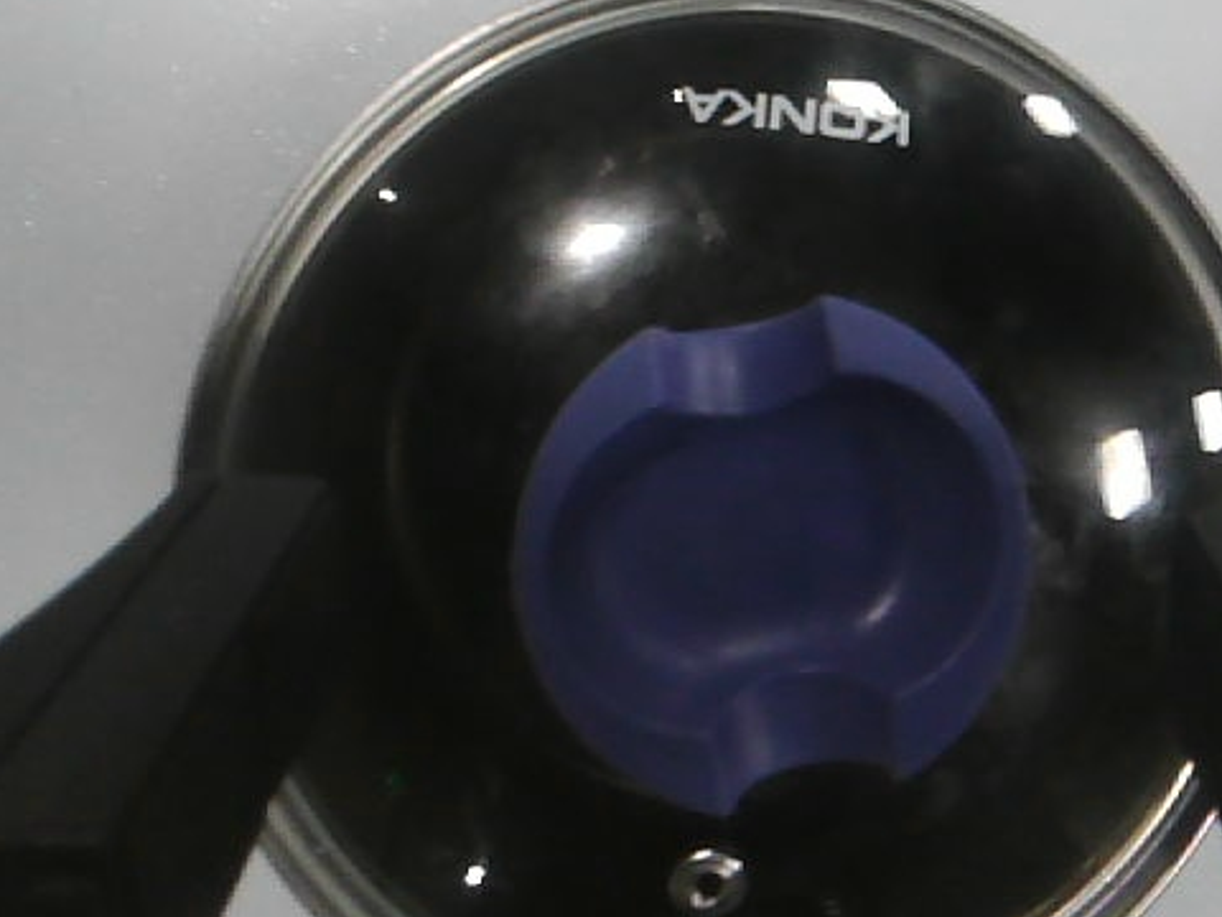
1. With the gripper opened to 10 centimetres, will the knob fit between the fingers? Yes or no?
yes
